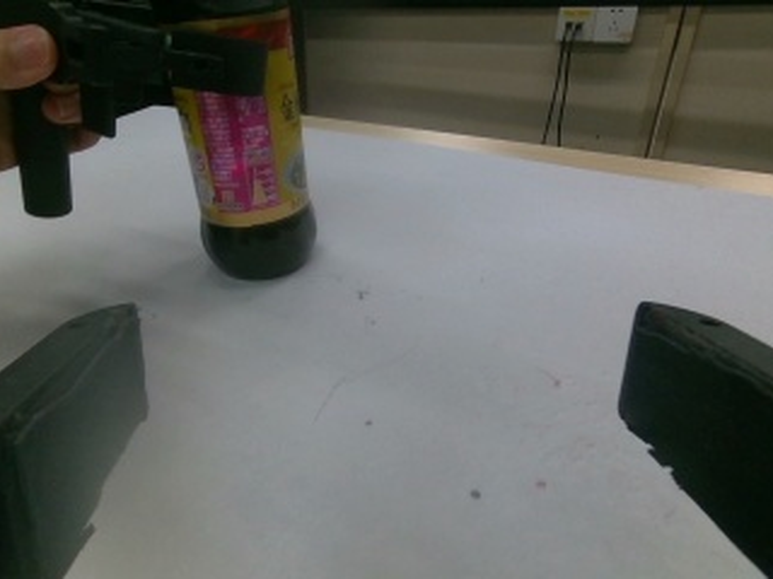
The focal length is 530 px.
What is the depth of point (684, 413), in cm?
7.8
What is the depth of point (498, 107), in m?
1.470
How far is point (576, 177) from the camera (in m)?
0.384
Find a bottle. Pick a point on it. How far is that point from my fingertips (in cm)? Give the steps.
Where the fingertips would meet: pixel (376, 319), depth ≈ 11.2 cm
Bottle: pixel (240, 129), depth ≈ 24.3 cm
Ahead = object depth - fingertip depth = 24.3 - 11.2 = 13.1 cm
Right of the fingertips ≈ -5.3 cm
Down from the fingertips ≈ -8.1 cm
Straight-line distance = √(ahead² + right² + down²) = √(13.1² + (-5.3)² + (-8.1)²) = 16.3 cm
